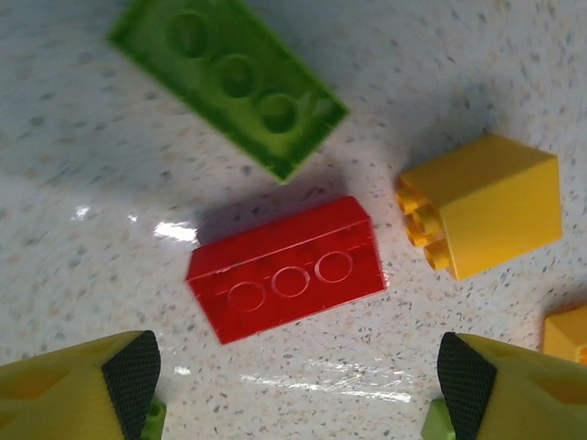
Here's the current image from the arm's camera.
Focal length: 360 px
**Is the gap between the camera and the point at (13, 115) smaller than 7 centimetres?**
no

**Range to the green brick at (230, 82)? Round it. Say it as you would aloud.**
ten centimetres

**Give the depth of the red brick at (286, 268) relative to the camera. Round it. Say it as you would aloud.**
twelve centimetres

**At what distance from the camera does the yellow brick at (486, 204) appear? Round it. Say it as you would aloud.**
eleven centimetres

**Q: distance between the red brick at (286, 268) and the green brick at (230, 82)? Round it. Say it as you would aloud.**
six centimetres

**Is the point at (204, 193) farther from the camera than the point at (331, 363)?**
no

